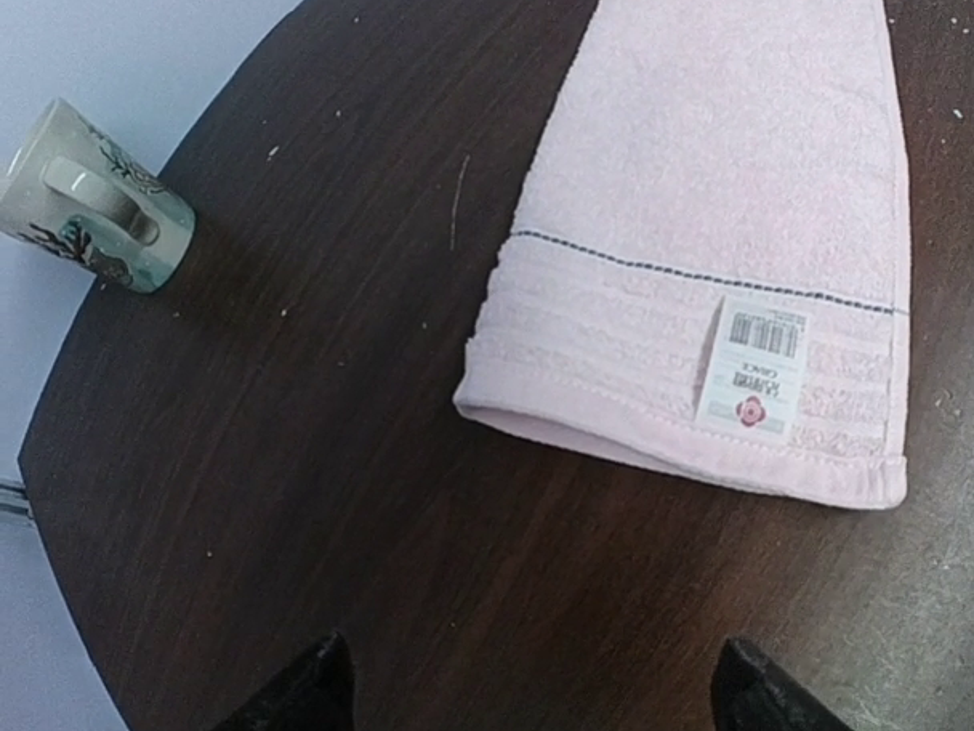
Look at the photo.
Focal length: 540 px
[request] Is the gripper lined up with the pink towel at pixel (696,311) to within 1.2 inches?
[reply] no
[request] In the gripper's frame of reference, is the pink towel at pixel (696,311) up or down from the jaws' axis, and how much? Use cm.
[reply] The gripper should go 3.8 centimetres up.
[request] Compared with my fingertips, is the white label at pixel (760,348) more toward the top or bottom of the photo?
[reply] The white label at pixel (760,348) is closer to the top edge than the fingertips.
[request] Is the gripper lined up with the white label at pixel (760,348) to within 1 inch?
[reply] no
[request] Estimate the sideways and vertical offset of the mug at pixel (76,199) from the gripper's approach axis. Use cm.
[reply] Shift 24.4 centimetres to the left and 9.6 centimetres up.
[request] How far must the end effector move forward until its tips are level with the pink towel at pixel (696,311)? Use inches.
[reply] About 4.5 inches, forward only.
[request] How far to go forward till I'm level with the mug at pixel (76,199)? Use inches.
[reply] Something like 6.5 inches.
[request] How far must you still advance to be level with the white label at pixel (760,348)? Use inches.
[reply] Approx. 3.8 inches.
